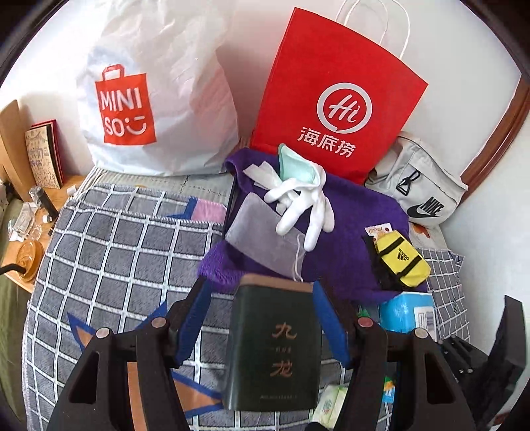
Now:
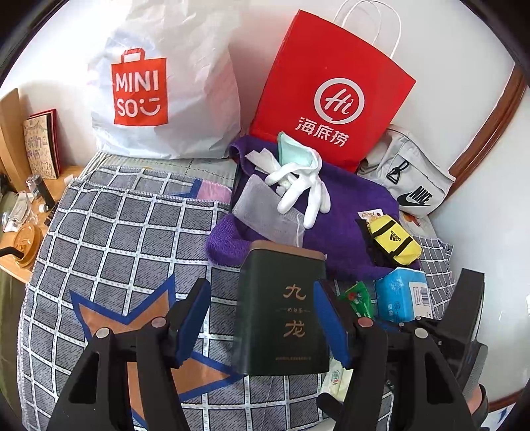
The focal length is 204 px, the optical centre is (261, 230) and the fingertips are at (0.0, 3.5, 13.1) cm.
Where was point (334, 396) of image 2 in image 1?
[324, 424]
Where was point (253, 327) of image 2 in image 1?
[240, 364]
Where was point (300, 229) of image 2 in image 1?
[300, 252]
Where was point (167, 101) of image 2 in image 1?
[153, 119]
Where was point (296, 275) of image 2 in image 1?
[287, 312]
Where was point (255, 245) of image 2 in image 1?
[245, 280]
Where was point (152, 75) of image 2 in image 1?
[134, 92]
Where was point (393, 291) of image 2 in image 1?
[396, 318]
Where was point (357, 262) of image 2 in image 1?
[361, 285]
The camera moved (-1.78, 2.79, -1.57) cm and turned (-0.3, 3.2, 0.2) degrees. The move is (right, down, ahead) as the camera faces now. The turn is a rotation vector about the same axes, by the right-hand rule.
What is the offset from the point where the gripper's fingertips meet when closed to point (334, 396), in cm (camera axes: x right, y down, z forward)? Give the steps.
Match in image 1: (324, 424)
Lens distortion: too large to triangulate
Estimated depth ≈ 15.4 cm
Right of the camera ≈ 7.8 cm
Down from the camera ≈ 17.8 cm
From the fingertips = (right, down, depth) − fingertips = (7.8, 17.8, 15.4) − (0.0, 3.5, 13.1) = (7.8, 14.3, 2.3) cm
Between the fingers? no
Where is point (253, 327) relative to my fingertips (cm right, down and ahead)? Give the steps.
Match in image 1: (240, 364)
Lens distortion: too large to triangulate
Estimated depth ≈ 14.4 cm
Right of the camera ≈ -0.6 cm
Down from the camera ≈ 7.4 cm
From the fingertips = (right, down, depth) − fingertips = (-0.6, 7.4, 14.4) − (0.0, 3.5, 13.1) = (-0.6, 3.9, 1.3) cm
Between the fingers? no
